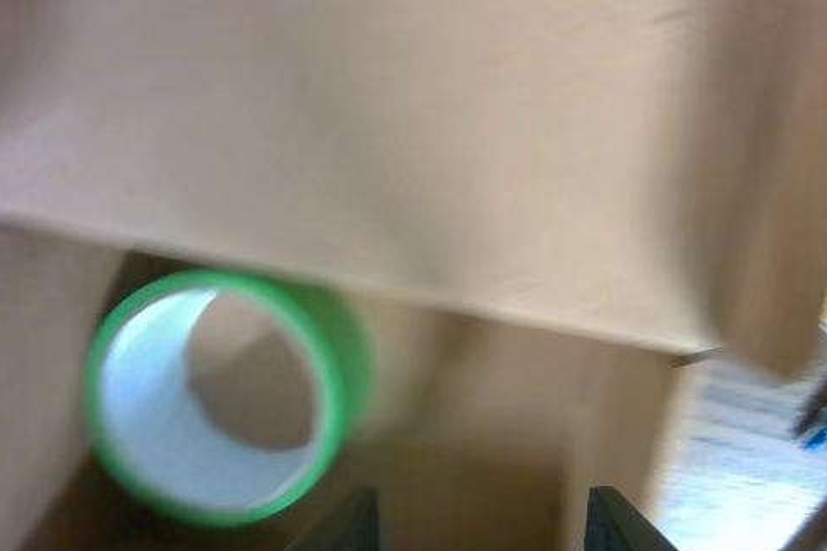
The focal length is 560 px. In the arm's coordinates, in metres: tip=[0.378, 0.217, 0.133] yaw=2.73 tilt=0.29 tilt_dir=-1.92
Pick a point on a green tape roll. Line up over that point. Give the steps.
Green tape roll: at (218, 481)
Going straight down, the gripper lands at: (493, 343)
Gap right in the image ≈ -0.108 m
Gap up in the image ≈ -0.052 m
Image right, in the arm's axes = (cos(yaw), sin(yaw)) = (cos(2.73), sin(2.73)) = (-0.916, 0.400)
Image up, in the arm's axes = (-sin(yaw), cos(yaw)) = (-0.400, -0.916)
Move = gap right · image right + gap up · image up = -0.108 · (-0.916, 0.400) + (-0.052) · (-0.400, -0.916) = (0.120, 0.004) m
Target = tip + move = (0.378, 0.217) + (0.120, 0.004) = (0.498, 0.221) m
Length of the move = √(0.120² + 0.004²) = 0.120 m
Lined up already (within 0.02 m)? 0.120 ≥ 0.02, so no
